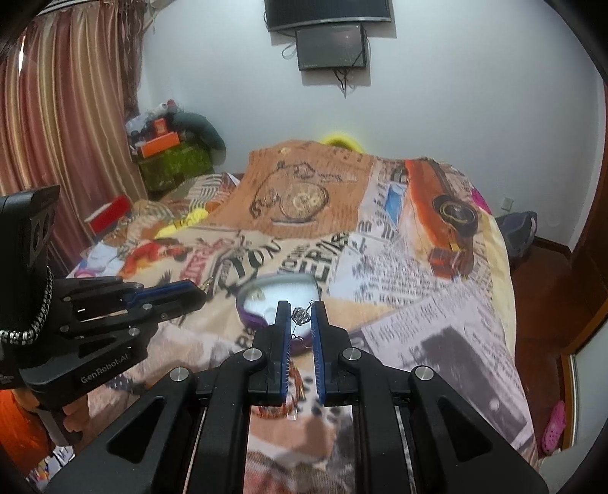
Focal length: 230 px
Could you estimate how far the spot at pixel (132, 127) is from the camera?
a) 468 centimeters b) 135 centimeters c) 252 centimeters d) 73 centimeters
b
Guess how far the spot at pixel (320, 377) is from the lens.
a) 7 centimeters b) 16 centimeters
a
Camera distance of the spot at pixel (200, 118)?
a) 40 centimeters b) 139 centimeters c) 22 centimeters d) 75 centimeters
b
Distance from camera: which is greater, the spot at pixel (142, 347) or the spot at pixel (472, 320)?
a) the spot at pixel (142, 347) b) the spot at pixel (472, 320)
b
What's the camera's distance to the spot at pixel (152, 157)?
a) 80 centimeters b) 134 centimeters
b
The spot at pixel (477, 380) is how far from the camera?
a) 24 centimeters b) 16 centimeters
b
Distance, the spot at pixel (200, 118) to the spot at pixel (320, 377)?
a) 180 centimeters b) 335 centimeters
a
